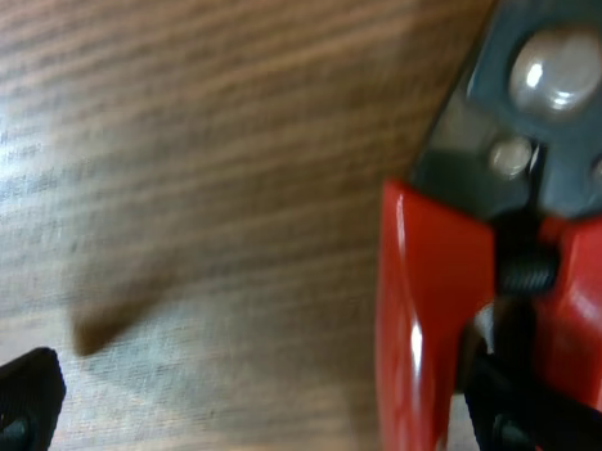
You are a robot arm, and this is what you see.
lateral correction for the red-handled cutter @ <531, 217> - right
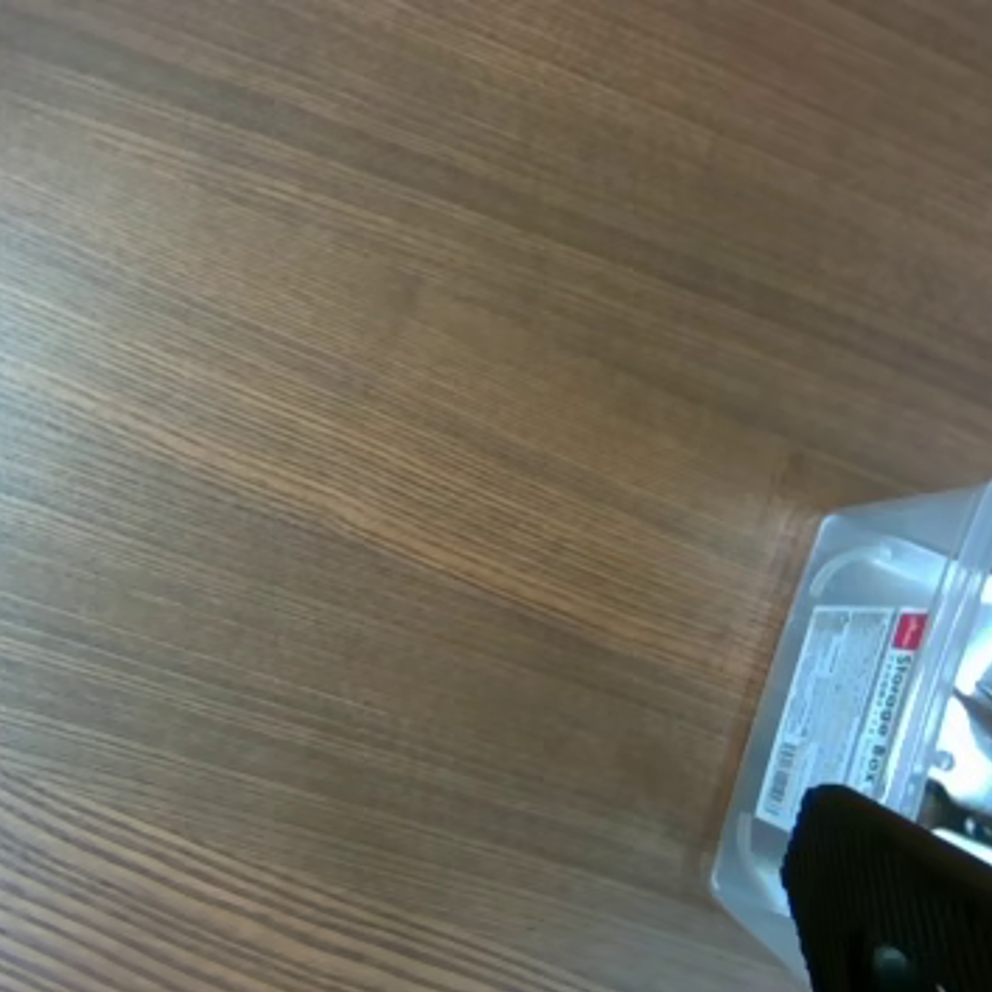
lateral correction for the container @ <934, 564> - right
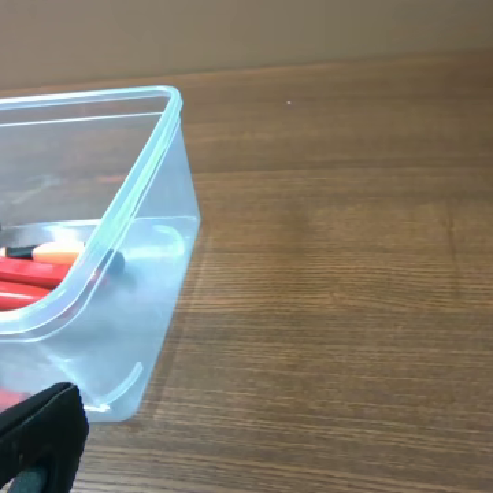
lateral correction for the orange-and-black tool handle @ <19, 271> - left
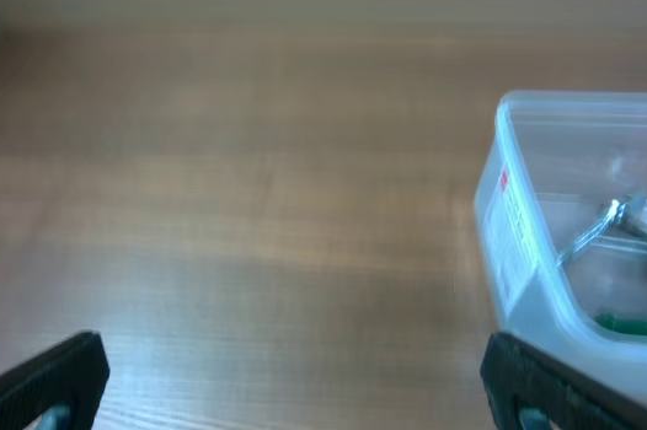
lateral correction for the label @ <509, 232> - right
